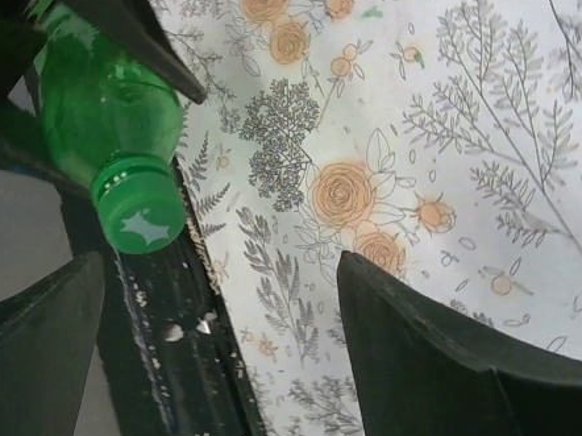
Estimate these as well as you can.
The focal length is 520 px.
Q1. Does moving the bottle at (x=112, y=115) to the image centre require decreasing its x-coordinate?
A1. No

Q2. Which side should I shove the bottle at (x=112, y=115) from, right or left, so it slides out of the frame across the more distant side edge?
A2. Left

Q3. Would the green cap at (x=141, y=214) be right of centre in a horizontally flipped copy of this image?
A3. Yes

